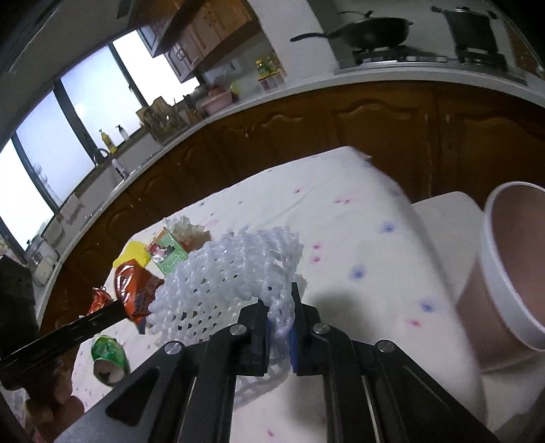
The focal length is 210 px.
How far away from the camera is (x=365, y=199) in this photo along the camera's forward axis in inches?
9.86

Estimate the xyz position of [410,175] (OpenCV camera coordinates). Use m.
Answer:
(0.488, -0.171, 0.627)

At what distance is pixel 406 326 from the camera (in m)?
0.128

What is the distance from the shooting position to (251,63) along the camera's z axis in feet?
4.339

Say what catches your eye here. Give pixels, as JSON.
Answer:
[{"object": "white foam fruit net", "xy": [234, 272]}]

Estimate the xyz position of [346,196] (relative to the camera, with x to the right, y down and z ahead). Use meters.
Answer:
(0.098, -0.035, 0.272)

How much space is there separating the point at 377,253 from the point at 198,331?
175 millimetres

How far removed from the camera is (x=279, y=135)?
97.3 centimetres

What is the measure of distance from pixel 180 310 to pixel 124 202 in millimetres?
1351

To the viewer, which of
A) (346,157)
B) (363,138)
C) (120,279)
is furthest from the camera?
(363,138)

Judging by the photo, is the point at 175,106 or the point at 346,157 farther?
the point at 175,106

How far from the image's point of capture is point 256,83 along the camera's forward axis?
136.0 centimetres

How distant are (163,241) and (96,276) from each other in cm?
128.3

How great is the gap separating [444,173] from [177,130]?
5.902 ft

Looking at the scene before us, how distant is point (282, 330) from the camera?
0.280 feet

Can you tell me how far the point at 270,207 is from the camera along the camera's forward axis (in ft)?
1.098

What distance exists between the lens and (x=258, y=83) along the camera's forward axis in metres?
1.361

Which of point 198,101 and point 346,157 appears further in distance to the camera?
point 198,101
